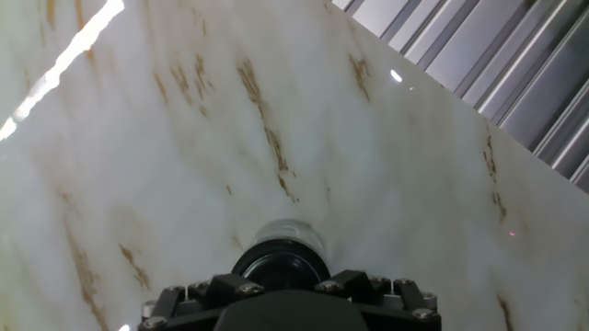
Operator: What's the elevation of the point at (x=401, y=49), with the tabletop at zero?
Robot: 0 mm.
